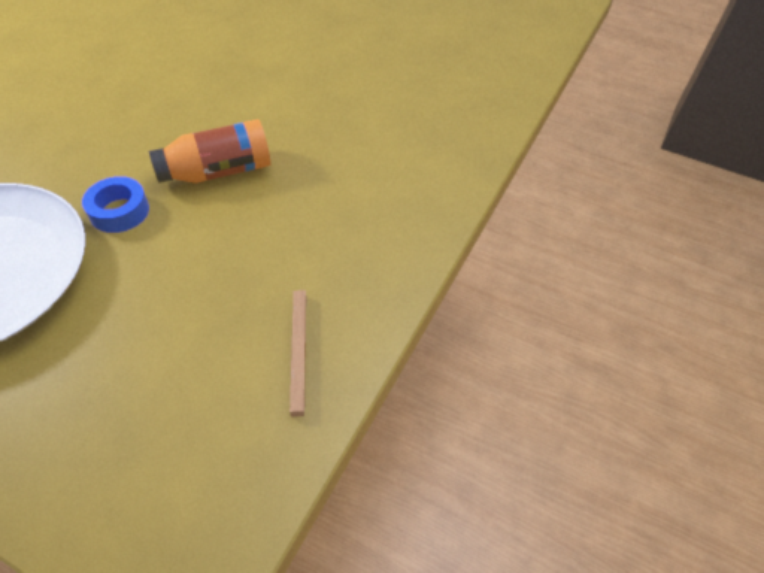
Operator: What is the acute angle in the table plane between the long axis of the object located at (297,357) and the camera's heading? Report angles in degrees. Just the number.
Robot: 6
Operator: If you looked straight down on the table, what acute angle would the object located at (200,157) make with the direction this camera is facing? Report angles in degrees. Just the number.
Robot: 66
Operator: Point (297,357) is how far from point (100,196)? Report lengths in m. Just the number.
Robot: 0.248
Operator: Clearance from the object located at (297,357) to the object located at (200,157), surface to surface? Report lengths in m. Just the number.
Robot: 0.148
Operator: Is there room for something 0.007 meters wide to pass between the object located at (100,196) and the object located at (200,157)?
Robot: yes
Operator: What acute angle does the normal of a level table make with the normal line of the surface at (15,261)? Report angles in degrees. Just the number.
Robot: 0
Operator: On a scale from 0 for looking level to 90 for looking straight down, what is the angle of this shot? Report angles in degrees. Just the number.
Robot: 53
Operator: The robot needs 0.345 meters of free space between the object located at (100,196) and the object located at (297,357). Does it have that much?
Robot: no
